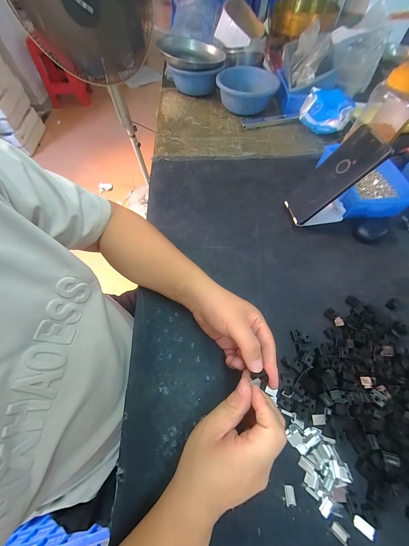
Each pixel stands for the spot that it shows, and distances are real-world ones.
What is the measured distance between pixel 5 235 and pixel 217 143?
0.565 m

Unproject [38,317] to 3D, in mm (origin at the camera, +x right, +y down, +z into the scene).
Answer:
(-194, 51, 221)

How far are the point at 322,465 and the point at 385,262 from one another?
0.367m

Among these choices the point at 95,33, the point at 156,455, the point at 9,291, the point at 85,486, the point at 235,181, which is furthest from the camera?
the point at 95,33

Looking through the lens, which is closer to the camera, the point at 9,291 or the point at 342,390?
the point at 9,291

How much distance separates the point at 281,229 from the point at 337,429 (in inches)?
13.57

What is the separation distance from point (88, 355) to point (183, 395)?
0.145m

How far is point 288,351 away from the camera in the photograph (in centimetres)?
30.3

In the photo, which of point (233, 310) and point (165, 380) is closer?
point (233, 310)

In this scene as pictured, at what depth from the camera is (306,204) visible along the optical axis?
392 millimetres

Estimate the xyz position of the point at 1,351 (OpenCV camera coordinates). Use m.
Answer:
(-0.201, 0.078, 0.187)

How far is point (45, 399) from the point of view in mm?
220

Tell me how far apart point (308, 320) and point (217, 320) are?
0.185m

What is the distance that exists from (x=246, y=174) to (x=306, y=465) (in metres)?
0.573

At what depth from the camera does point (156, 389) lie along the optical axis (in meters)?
0.275

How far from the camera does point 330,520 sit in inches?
8.65

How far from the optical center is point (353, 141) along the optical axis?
0.324 m

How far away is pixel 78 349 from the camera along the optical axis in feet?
0.851

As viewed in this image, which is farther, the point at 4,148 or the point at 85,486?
the point at 85,486

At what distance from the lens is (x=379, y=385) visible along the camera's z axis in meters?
0.262

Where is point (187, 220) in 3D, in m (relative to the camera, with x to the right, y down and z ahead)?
(-0.038, -0.116, 0.423)

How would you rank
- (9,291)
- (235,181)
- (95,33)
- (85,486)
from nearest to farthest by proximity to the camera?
1. (9,291)
2. (85,486)
3. (235,181)
4. (95,33)

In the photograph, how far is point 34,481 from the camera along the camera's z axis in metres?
0.200
